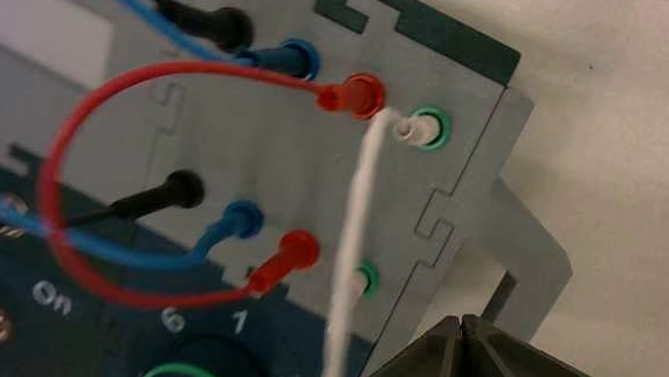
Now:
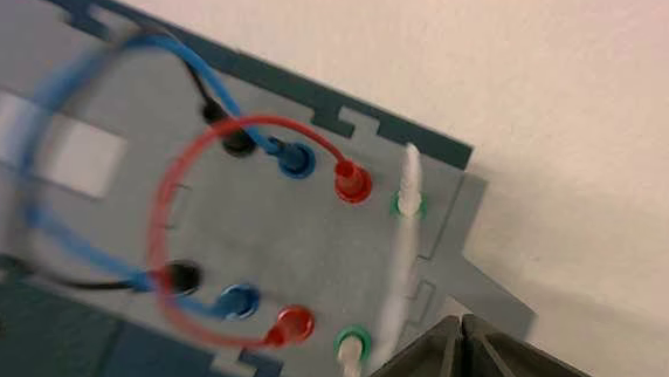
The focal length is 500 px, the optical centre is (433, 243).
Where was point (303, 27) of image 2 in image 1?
out of view
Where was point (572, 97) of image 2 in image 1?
out of view
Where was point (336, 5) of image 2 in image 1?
out of view
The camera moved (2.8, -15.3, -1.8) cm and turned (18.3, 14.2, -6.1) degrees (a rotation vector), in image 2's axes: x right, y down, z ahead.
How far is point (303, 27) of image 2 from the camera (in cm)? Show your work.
Match in image 1: out of view, so can't triangulate
Depth by eye ≈ 24.3 cm
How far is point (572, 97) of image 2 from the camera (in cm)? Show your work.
Match in image 1: out of view, so can't triangulate
Depth by eye ≈ 25.5 cm
